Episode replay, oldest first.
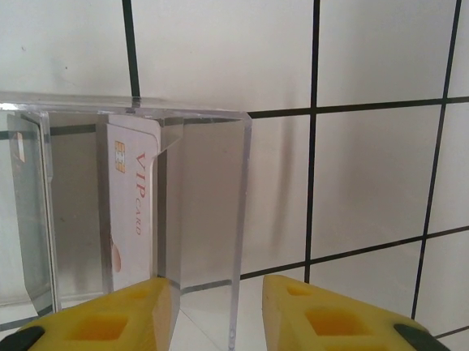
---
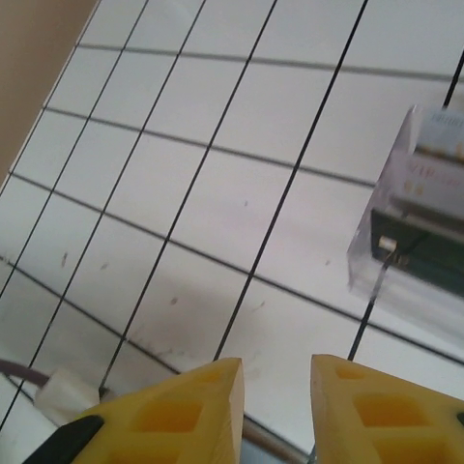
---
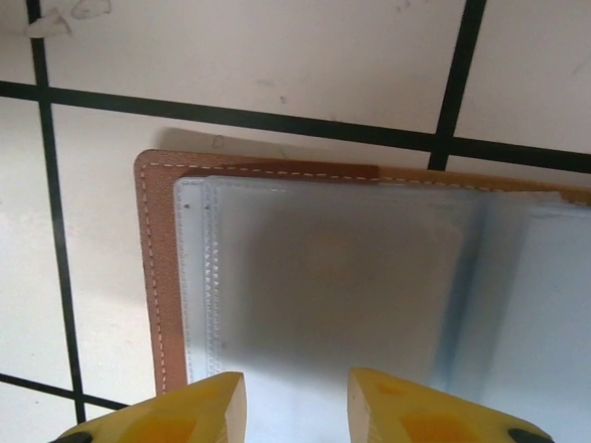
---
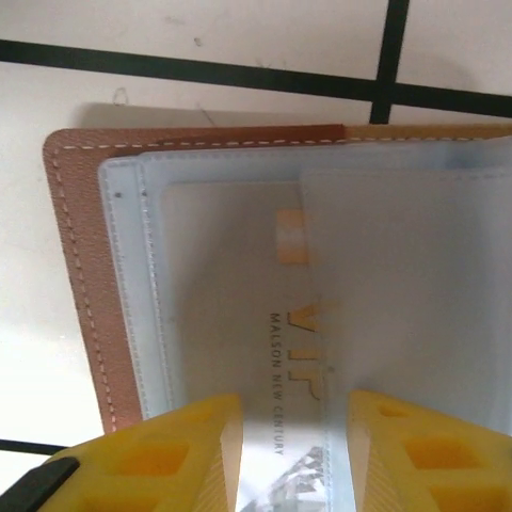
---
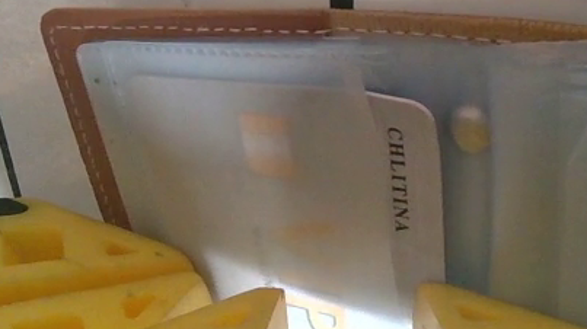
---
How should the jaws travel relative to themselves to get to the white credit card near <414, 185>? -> right 0.008 m, then up 0.026 m, then back 0.001 m
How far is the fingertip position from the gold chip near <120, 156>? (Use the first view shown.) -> 0.060 m
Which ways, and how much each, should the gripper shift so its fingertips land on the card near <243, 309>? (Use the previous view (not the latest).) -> left 0.011 m, then up 0.023 m, then forward 0.008 m
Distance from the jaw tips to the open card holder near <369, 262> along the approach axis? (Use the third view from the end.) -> 0.019 m
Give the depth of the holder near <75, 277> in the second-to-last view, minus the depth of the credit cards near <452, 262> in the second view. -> -0.131 m
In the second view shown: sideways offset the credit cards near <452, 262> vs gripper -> right 0.107 m
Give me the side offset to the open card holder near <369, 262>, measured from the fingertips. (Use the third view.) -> right 0.018 m
